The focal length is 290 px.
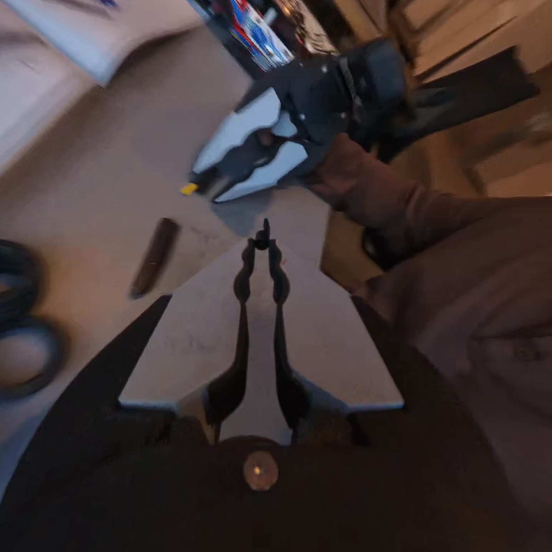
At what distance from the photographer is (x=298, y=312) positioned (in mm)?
89

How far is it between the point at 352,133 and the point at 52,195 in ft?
3.697

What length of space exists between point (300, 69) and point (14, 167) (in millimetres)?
231

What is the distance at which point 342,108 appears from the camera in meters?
0.275

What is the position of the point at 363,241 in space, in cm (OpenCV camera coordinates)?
(15.3, -6.2, 51.7)

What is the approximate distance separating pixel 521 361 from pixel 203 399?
310 mm

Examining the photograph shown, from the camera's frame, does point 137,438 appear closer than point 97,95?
Yes

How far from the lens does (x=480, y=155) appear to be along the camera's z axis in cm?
474.3

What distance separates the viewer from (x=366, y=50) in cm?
19.1

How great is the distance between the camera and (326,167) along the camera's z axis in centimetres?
38.9

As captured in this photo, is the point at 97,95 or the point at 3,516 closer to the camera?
the point at 3,516

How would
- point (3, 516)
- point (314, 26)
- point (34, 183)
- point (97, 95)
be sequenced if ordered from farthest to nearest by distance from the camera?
point (314, 26) > point (97, 95) > point (34, 183) > point (3, 516)

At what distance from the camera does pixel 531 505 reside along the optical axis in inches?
8.90

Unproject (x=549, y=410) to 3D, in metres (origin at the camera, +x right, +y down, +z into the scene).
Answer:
(0.217, 0.107, 0.244)

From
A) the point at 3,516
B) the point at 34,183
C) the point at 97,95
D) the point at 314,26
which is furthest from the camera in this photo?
the point at 314,26

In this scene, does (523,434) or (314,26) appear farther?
(314,26)

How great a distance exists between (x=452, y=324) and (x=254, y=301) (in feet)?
0.671

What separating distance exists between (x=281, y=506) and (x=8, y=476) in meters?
0.170

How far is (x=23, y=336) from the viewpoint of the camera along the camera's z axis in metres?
0.155

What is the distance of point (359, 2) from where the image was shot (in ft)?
2.073

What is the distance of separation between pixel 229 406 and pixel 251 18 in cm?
46.3

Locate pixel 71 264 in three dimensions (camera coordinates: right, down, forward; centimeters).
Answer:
(-13.3, -0.8, 18.2)

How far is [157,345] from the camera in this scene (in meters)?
0.077
